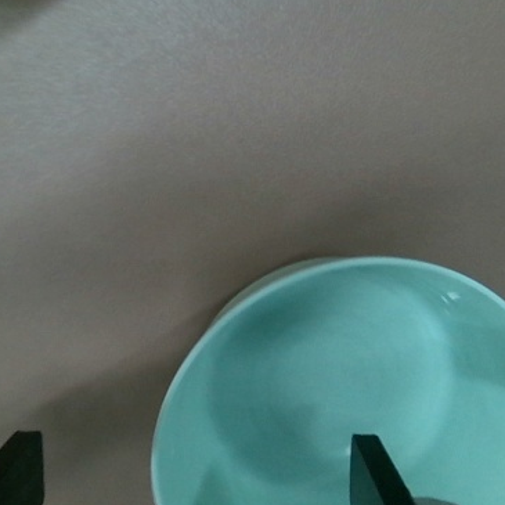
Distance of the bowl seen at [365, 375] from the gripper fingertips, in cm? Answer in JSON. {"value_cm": 6.9}
